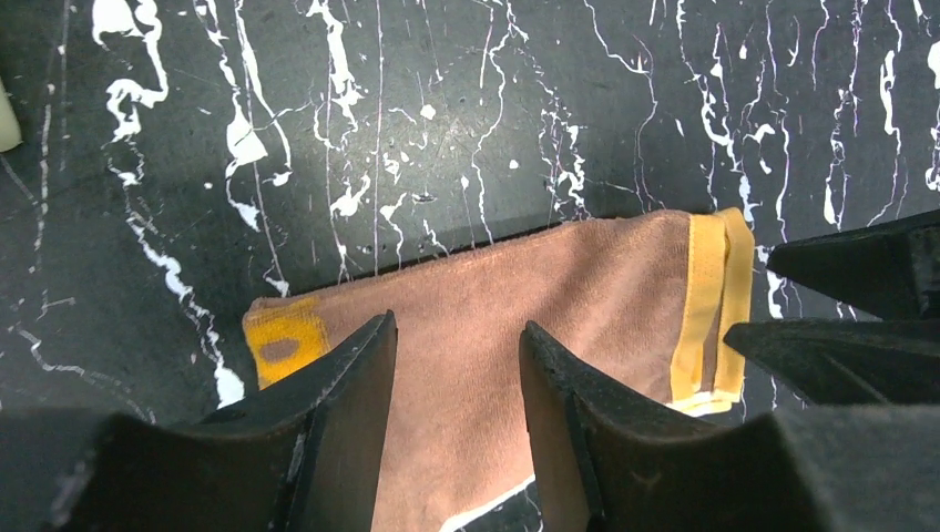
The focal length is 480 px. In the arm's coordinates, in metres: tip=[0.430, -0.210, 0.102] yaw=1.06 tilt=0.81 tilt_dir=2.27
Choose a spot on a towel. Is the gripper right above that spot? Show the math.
Towel: at (631, 285)
Going straight down, the gripper lands at: (408, 296)
Offset right in the image ≈ 0.103 m
Offset up in the image ≈ 0.002 m
Image right, in the arm's axes = (cos(yaw), sin(yaw)) = (cos(1.06), sin(1.06)) = (0.489, 0.872)
Image up, in the arm's axes = (-sin(yaw), cos(yaw)) = (-0.872, 0.489)
Move = offset right × image right + offset up × image up = 0.103 × (0.489, 0.872) + 0.002 × (-0.872, 0.489) = (0.049, 0.091) m
Target = tip + move = (0.430, -0.210) + (0.049, 0.091) = (0.479, -0.119) m
Distance to move = √(0.049² + 0.091²) = 0.103 m
Lined up (within 0.02 m)? 0.103 ≥ 0.02, so no
